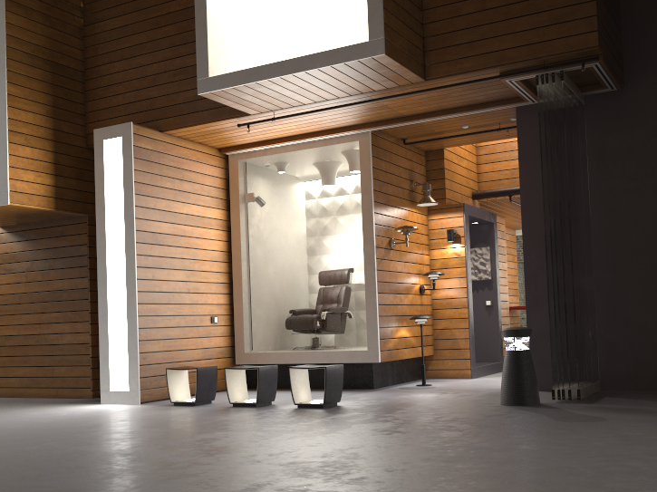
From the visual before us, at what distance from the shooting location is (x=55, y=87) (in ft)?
31.2

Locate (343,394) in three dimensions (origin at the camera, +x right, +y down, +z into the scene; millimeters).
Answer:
(170, 1648, 8823)

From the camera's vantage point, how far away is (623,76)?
817 centimetres

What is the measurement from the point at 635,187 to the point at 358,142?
317 centimetres

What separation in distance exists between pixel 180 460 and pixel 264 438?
0.95 meters

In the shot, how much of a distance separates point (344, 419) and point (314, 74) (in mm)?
3125

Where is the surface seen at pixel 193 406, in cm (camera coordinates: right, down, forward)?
(-138, 164, 813)

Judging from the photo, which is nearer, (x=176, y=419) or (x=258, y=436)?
(x=258, y=436)

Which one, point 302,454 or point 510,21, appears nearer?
point 302,454

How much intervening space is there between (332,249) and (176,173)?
9.38 feet

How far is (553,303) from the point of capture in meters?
7.38

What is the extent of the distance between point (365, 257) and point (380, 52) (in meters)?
2.98

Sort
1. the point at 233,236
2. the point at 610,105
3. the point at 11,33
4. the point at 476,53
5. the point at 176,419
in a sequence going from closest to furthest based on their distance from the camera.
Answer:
the point at 176,419 < the point at 476,53 < the point at 610,105 < the point at 11,33 < the point at 233,236

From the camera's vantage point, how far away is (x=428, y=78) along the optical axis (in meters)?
7.74

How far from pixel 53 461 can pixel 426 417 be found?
2931 mm

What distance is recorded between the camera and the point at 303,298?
11439 millimetres

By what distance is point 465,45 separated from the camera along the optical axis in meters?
7.58

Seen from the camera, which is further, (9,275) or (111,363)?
(9,275)

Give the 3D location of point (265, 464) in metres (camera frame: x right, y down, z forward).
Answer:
(-0.35, 1.24, 4.49)

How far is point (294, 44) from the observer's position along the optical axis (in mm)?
9345

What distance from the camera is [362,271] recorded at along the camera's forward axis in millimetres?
11227

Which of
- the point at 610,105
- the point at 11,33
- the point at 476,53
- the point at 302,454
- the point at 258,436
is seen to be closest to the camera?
the point at 302,454

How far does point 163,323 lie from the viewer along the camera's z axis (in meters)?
9.03
